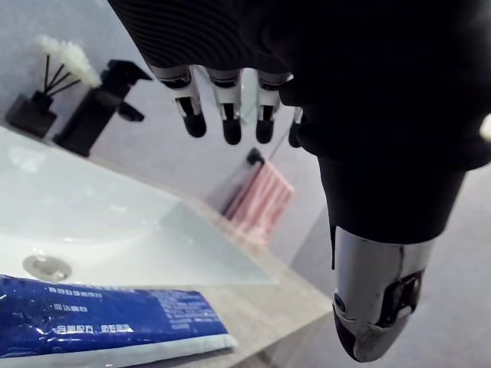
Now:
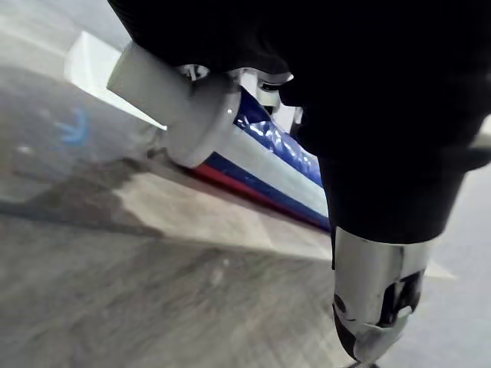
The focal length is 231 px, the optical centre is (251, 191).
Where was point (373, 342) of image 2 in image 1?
on the gripper
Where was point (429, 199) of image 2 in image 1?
on the gripper
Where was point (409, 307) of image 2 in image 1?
on the gripper
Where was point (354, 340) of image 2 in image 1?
on the gripper
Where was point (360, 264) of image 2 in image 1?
on the gripper
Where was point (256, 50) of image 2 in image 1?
on the gripper
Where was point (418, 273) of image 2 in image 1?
on the gripper
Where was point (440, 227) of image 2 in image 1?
on the gripper
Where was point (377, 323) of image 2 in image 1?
on the gripper
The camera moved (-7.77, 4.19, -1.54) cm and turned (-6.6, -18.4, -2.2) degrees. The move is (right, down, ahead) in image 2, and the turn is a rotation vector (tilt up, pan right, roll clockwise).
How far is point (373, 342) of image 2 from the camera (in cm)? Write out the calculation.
In image 1: it moves with the camera, so can't triangulate
Depth by eye ≈ 7.5 cm
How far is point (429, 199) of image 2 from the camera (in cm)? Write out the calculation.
In image 1: it moves with the camera, so can't triangulate
Depth by eye ≈ 5.1 cm
